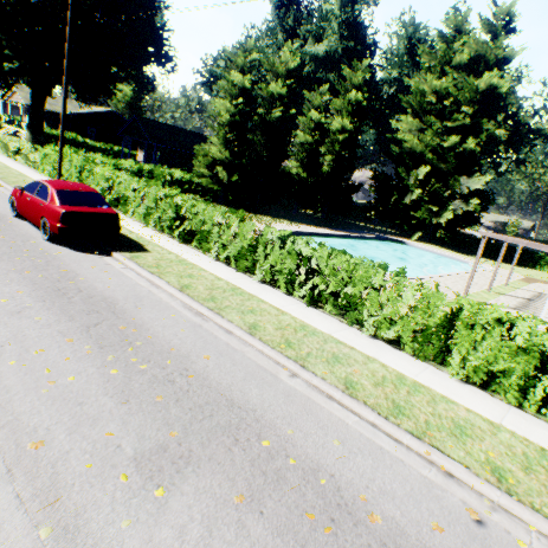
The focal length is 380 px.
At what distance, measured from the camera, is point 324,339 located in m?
8.81

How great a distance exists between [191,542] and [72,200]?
10910 millimetres

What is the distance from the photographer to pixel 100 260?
446 inches

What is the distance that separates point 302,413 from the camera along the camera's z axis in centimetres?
600

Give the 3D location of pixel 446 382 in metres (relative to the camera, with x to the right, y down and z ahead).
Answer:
(3.75, 2.35, 7.84)

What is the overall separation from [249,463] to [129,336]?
369cm

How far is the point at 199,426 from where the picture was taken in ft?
17.3

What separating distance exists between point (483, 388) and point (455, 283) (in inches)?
549

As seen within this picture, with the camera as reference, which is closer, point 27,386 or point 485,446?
point 27,386

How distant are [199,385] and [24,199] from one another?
1051cm

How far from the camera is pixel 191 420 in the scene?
5.36 meters

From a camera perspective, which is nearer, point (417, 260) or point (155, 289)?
point (155, 289)

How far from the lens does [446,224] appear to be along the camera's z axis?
131ft

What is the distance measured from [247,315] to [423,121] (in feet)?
133

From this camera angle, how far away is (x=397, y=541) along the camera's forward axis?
4026mm

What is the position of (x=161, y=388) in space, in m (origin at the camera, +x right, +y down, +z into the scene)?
(-1.69, 1.76, 5.95)

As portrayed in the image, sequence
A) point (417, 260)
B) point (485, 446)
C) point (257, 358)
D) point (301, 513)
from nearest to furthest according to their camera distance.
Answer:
point (301, 513), point (485, 446), point (257, 358), point (417, 260)

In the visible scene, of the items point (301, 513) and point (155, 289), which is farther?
point (155, 289)

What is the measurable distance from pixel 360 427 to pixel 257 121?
31.4 m

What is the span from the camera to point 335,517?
420 cm

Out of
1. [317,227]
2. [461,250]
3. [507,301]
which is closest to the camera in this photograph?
[507,301]

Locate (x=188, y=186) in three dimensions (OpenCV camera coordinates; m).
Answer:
(-6.83, -7.16, 31.90)

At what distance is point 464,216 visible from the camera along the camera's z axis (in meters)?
39.1
